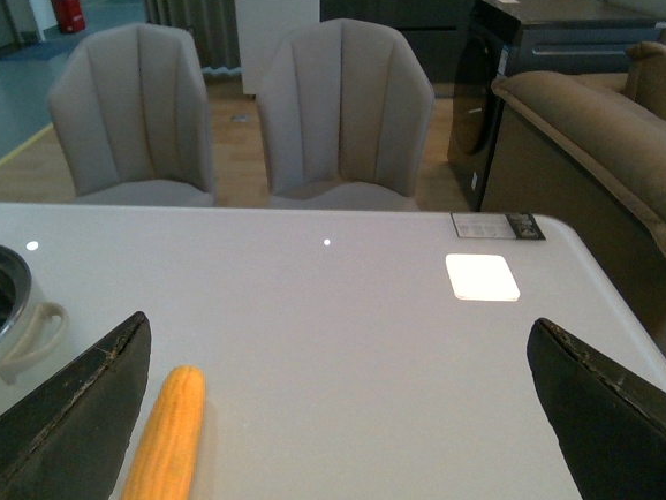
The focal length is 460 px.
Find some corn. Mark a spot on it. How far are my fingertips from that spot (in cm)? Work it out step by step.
Where the fingertips would meet: at (337, 332), depth ≈ 10.0 cm
Corn: at (168, 432), depth ≈ 38.8 cm
Ahead = object depth − fingertip depth = 38.8 − 10.0 = 28.8 cm
Right of the fingertips ≈ -12.0 cm
Down from the fingertips ≈ 15.1 cm
Total distance = √(ahead² + right² + down²) = √(28.8² + (-12.0)² + 15.1²) = 34.7 cm
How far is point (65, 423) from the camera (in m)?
0.069
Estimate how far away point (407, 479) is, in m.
0.409
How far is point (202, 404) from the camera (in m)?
0.437
